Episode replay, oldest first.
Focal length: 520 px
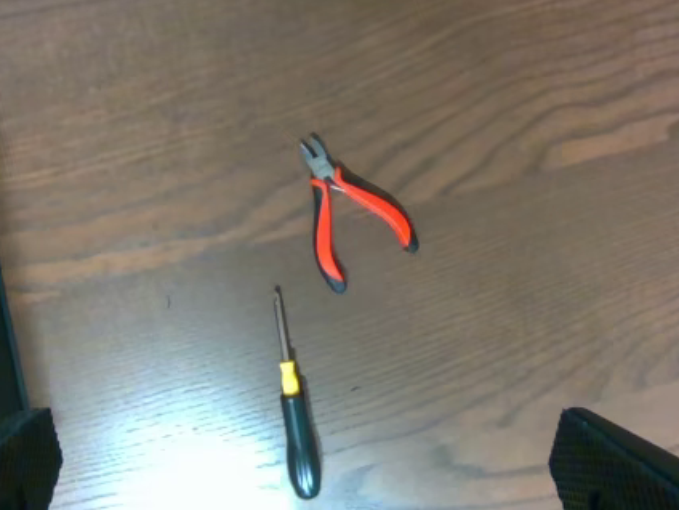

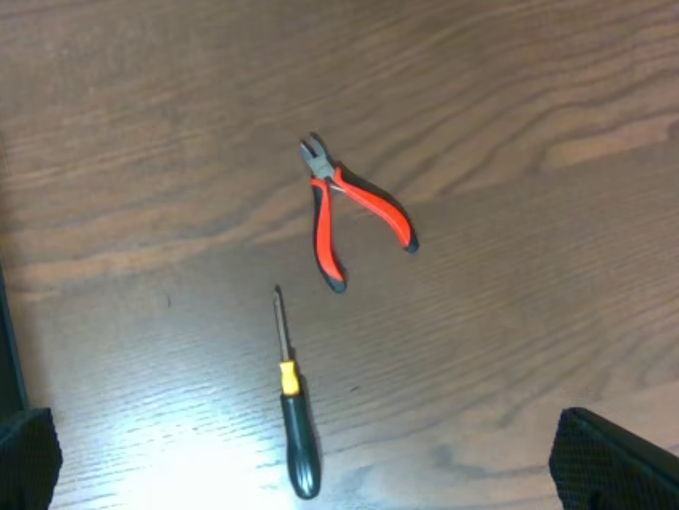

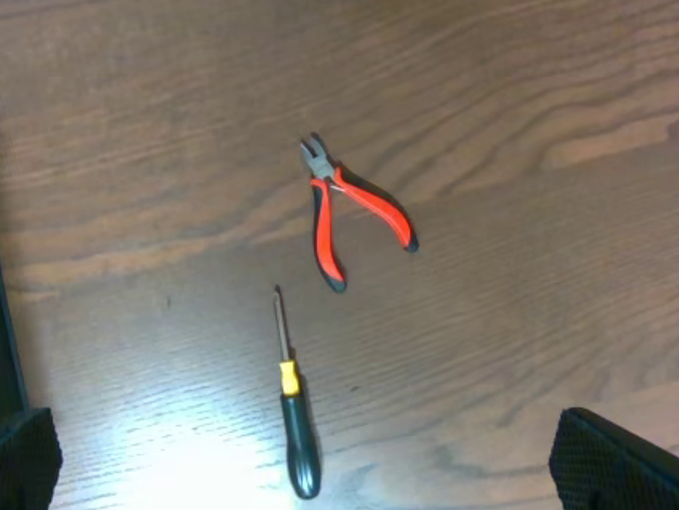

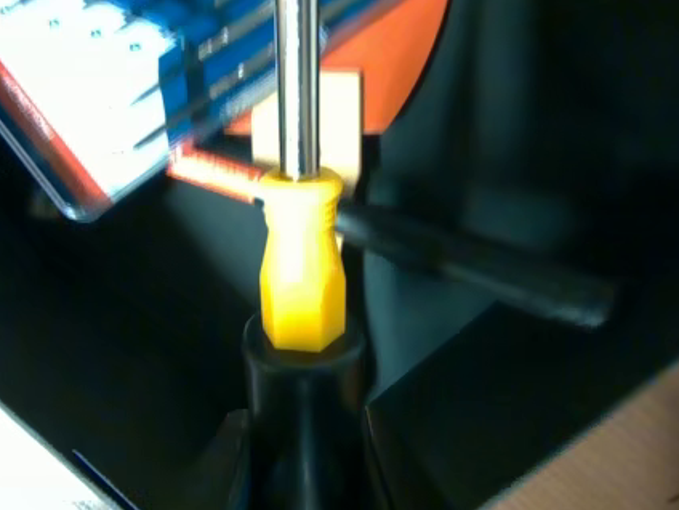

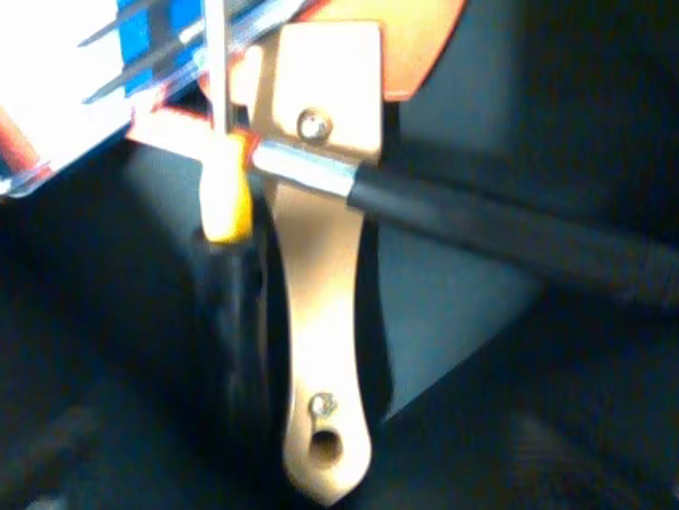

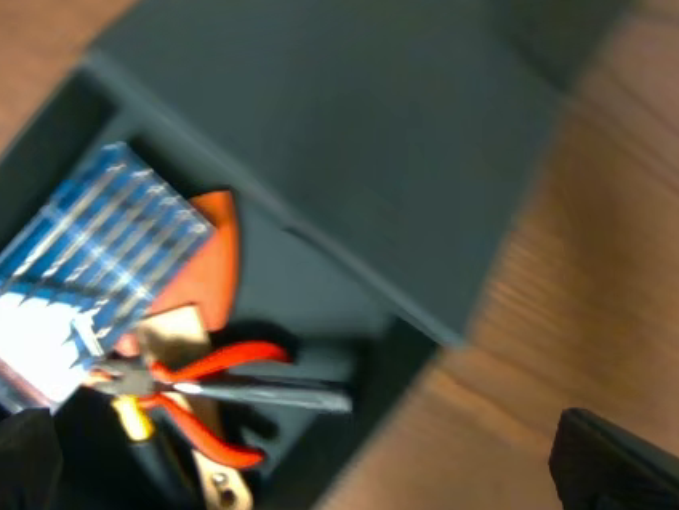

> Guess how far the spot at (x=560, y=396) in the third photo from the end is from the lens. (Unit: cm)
~14.6 cm
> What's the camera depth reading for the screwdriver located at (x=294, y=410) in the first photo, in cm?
~36.7 cm
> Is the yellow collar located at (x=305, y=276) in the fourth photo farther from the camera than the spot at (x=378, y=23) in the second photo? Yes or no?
No
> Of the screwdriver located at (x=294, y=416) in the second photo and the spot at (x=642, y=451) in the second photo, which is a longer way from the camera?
The screwdriver located at (x=294, y=416) in the second photo
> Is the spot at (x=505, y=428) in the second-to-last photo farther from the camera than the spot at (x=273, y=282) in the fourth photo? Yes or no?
Yes
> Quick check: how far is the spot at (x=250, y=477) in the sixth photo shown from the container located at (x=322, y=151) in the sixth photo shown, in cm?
~19.5 cm
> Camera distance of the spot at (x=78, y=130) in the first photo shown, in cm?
~35.5 cm
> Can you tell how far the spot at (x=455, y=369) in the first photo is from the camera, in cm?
~39.2 cm
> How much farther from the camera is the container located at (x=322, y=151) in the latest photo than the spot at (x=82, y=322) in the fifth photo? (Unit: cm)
8.5 cm
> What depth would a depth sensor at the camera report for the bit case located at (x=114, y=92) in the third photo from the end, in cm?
~14.5 cm
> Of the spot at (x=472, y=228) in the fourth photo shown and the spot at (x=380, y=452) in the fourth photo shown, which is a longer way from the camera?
The spot at (x=472, y=228) in the fourth photo shown
